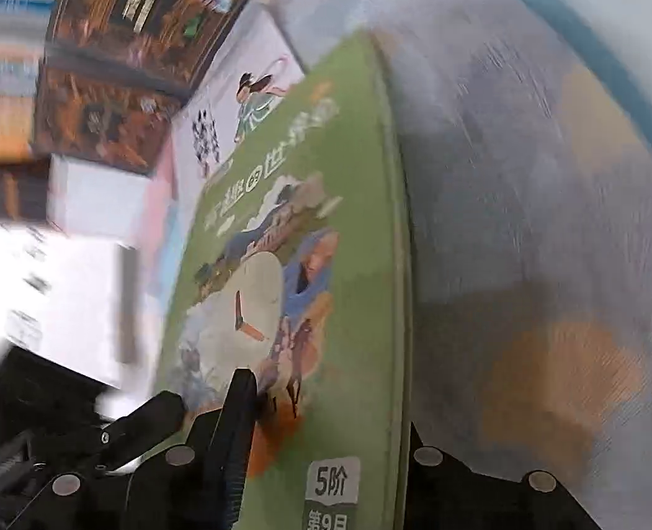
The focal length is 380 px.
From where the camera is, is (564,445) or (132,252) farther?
(132,252)

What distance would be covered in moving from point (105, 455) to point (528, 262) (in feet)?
0.573

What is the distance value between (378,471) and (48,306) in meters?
2.033

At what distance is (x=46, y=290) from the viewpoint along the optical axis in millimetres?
1567

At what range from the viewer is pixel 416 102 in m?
0.155

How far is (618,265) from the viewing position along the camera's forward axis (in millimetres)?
88

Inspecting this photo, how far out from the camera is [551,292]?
0.344ft

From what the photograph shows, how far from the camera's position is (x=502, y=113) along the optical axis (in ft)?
0.401

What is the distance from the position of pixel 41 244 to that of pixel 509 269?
218.5cm

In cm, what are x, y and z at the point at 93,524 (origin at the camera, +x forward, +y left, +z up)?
(5.4, 4.6, -5.2)

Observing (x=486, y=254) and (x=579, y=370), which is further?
(x=486, y=254)

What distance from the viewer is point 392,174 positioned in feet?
0.382

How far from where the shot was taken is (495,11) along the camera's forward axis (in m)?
0.123

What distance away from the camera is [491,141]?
4.95 inches

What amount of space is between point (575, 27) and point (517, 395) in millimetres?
131

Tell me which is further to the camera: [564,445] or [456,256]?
[456,256]

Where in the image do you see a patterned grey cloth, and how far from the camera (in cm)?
(573, 229), 10.1 cm

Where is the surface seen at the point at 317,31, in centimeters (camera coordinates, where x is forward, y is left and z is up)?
(22.4, 0.3, 15.7)
